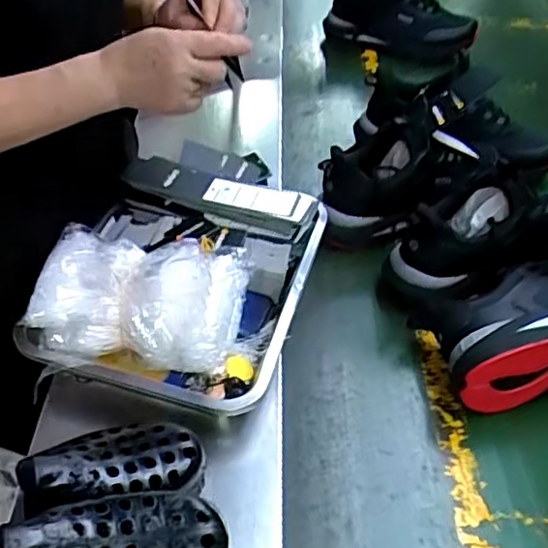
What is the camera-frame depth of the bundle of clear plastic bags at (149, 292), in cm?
63.4
